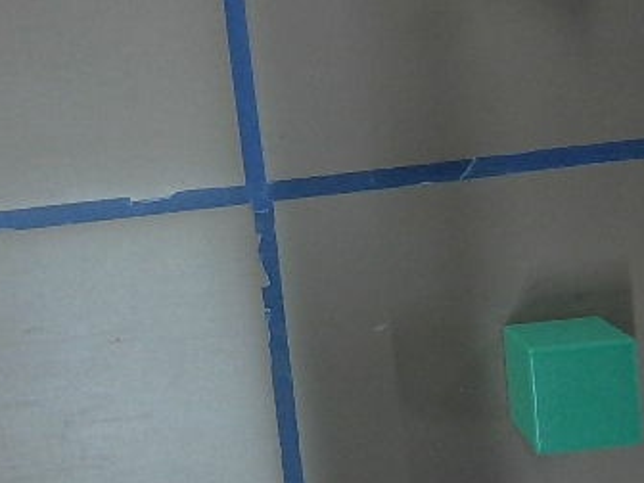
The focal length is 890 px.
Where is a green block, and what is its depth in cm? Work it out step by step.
Position in the image: (572, 370)
Edges: (567, 321), (580, 449)
Size in the image = √((580 − 567)² + (449 − 321)²) = 129 px
Real size ≈ 6.1 cm
Depth = focal length × real size ÷ size in the image = 890 × 6.1 ÷ 129 = 42.1 cm
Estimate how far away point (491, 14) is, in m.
0.428
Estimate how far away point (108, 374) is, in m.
0.440
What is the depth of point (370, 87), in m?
0.429
